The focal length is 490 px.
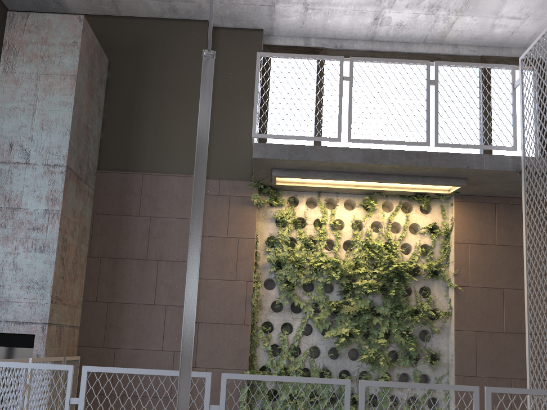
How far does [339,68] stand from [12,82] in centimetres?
376

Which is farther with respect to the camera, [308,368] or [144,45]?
[144,45]

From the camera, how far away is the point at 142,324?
5323 millimetres

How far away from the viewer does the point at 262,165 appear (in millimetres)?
5276

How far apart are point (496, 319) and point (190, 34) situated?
4.94 m

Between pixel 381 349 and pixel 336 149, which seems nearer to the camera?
pixel 336 149

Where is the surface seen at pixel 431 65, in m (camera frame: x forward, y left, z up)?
(6.58, -1.99, 1.74)

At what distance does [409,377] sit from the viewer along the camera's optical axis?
5.50 m

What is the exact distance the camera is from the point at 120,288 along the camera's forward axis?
543 centimetres

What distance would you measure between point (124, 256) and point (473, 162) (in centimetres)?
386

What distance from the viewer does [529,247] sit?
225 inches

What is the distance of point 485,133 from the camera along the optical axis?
629cm

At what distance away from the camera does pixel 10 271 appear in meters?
4.67

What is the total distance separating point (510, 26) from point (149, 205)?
476 centimetres

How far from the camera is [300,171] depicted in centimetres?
535

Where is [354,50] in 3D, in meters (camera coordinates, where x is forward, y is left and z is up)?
(6.63, -1.03, 1.94)

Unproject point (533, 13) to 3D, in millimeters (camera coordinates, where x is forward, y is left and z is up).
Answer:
(6022, -2957, 2157)

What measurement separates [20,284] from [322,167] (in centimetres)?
321

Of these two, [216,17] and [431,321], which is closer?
[431,321]

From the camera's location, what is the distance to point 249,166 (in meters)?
6.01

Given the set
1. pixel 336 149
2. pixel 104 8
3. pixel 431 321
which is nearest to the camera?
pixel 336 149

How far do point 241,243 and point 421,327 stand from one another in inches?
90.8

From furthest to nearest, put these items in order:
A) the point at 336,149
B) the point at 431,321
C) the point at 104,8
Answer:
1. the point at 104,8
2. the point at 431,321
3. the point at 336,149
